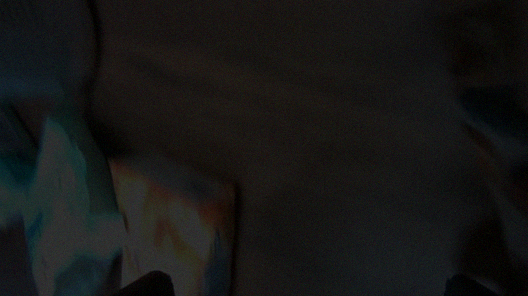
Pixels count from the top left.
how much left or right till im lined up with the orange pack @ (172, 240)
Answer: Left: 5 cm
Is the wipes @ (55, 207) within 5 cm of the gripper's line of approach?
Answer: No
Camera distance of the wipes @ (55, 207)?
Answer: 16 cm
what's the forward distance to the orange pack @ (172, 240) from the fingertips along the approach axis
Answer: 3 cm
